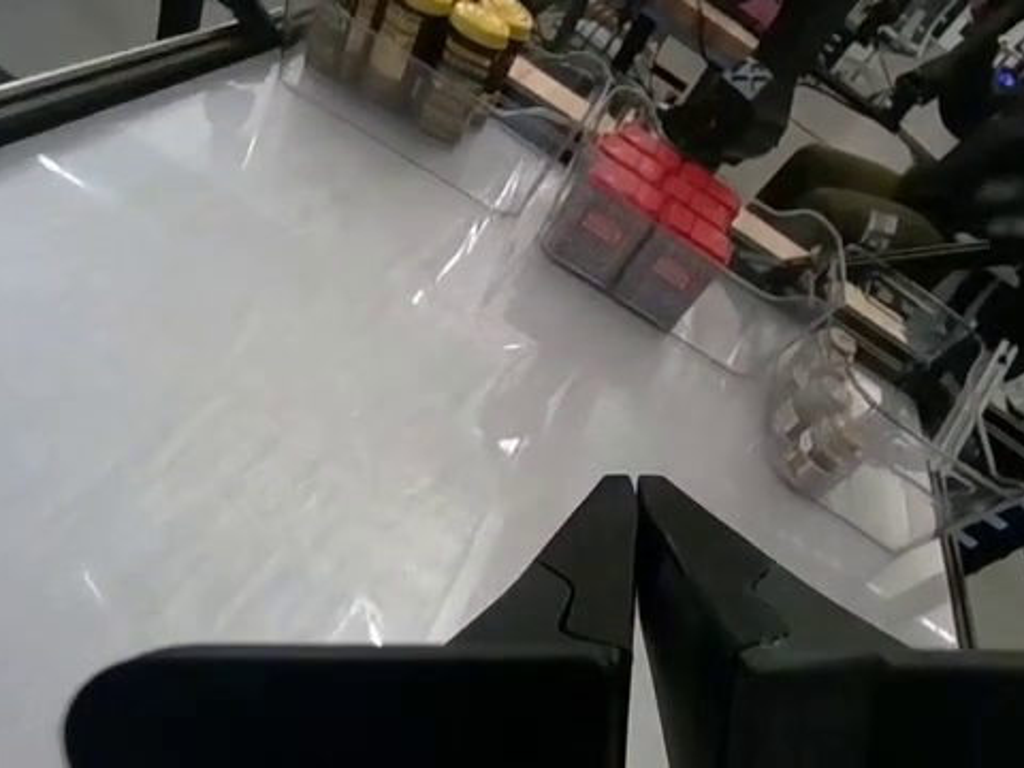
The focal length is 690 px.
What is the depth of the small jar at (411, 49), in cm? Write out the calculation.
Physical size ≈ 4.9 cm
Edge pixels: (377, 37), (437, 59)
Size in the image = sqrt((437 - 377)^2 + (59 - 37)^2) = 64 px
Distance = focal length * physical size / size in the image = 690 * 4.9 / 64 = 52.8 cm
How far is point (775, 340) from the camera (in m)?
0.679
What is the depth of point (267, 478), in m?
0.342
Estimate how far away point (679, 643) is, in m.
0.077
